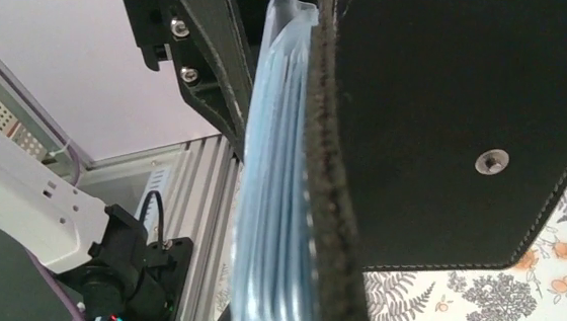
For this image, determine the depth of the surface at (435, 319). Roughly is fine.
Along the camera's viewing axis, the surface at (435, 319) is 41 cm out.
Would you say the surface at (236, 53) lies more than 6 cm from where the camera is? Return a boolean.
True
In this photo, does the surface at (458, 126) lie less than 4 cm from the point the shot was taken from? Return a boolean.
False
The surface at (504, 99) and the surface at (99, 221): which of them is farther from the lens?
Given the surface at (504, 99) and the surface at (99, 221), the farther one from the lens is the surface at (99, 221).
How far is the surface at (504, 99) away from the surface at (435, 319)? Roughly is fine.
The segment joining the surface at (504, 99) and the surface at (435, 319) has a length of 35 cm.
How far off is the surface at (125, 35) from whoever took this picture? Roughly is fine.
The surface at (125, 35) has a depth from the camera of 61 cm.
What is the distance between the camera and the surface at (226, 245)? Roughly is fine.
The distance from the camera to the surface at (226, 245) comes out to 56 cm.
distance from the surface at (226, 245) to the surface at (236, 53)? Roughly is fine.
The real-world distance between the surface at (226, 245) and the surface at (236, 53) is approximately 46 cm.
